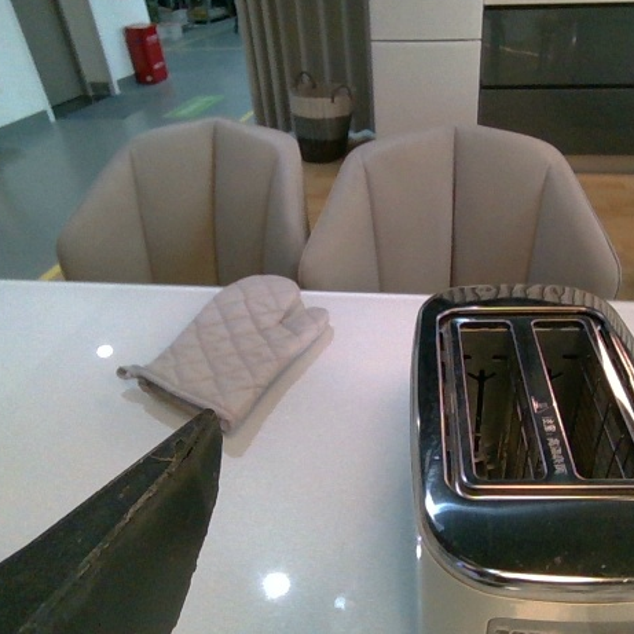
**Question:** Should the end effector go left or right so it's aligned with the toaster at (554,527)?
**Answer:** Right

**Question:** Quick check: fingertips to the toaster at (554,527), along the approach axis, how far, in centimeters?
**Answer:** 9.7 centimeters

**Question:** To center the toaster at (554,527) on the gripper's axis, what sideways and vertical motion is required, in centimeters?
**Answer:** 6.5 centimeters to the right, 14.9 centimeters down

